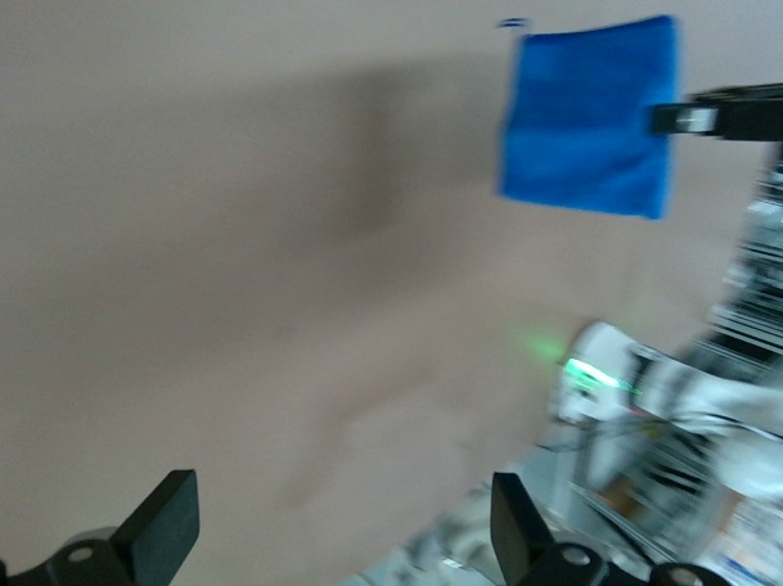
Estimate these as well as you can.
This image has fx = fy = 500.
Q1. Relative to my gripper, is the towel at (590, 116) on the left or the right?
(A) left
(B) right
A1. (B) right

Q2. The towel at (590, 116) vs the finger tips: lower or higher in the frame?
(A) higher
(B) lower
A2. (A) higher

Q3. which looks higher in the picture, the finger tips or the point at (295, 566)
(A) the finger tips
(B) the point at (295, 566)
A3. (A) the finger tips

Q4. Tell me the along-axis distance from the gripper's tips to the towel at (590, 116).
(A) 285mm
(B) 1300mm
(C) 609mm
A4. (A) 285mm

